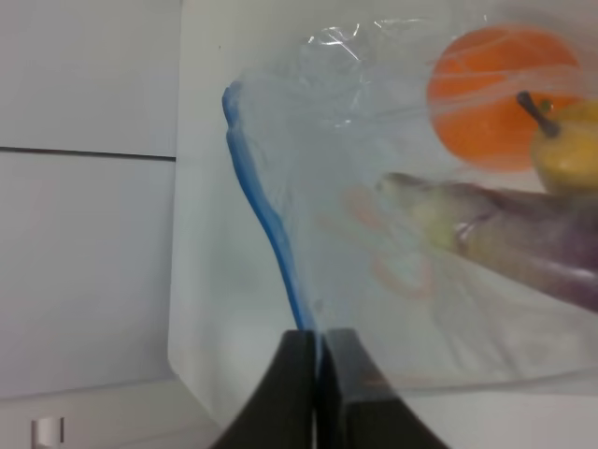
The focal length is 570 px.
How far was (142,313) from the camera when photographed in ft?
3.165

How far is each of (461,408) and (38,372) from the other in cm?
73.7

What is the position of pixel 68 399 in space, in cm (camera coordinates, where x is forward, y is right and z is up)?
(138.4, -56.0, -42.1)

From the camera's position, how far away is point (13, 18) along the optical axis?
0.765 m

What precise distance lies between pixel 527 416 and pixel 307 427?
1.016 ft

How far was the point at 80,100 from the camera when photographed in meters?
0.832

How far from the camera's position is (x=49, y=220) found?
0.850 meters

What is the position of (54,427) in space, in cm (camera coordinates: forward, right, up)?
(138.3, -59.3, -48.6)

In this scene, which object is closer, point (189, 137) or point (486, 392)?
point (486, 392)

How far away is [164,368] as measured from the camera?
1.011 m

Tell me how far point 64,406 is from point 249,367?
896 mm

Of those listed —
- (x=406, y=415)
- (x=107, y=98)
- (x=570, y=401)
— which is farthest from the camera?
(x=107, y=98)

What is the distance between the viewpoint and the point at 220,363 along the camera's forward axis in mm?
770

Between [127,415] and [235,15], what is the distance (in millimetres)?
1117

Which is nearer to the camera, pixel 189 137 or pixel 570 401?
pixel 570 401

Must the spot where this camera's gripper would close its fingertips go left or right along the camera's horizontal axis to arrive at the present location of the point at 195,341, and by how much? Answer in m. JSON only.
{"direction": "left", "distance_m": 0.160}

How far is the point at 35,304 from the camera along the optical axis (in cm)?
87.0

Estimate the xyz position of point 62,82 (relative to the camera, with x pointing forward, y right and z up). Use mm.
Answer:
(814, -339, 201)

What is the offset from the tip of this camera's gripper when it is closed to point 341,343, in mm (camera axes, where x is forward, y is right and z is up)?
(-11, 5, 7)

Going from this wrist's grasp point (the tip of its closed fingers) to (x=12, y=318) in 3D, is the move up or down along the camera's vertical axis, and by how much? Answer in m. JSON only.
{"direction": "down", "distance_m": 0.110}

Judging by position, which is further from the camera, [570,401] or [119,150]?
[119,150]

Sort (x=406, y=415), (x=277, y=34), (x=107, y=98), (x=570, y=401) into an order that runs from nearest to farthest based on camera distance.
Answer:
(x=406, y=415) < (x=570, y=401) < (x=277, y=34) < (x=107, y=98)

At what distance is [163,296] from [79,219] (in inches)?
7.58

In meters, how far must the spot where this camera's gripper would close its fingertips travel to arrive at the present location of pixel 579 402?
0.263

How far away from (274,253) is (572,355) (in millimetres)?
362

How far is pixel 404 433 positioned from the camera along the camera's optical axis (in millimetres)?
80

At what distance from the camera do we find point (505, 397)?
365mm
